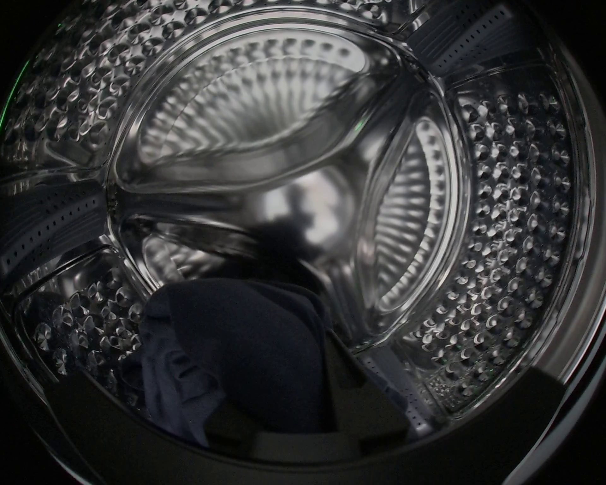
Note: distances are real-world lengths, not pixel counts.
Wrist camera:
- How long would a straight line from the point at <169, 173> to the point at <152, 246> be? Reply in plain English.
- approx 94 mm
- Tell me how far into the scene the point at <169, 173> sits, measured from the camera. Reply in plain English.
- Estimated at 143 mm.
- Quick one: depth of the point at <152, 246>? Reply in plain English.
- 162 mm.
